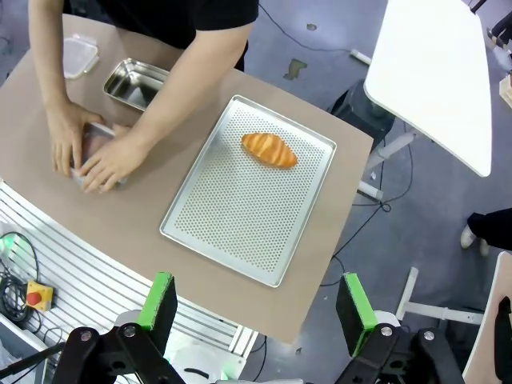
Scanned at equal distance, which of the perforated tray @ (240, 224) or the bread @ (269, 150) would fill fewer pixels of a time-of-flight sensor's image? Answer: the bread
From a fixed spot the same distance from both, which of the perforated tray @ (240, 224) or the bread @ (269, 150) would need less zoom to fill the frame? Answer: the perforated tray
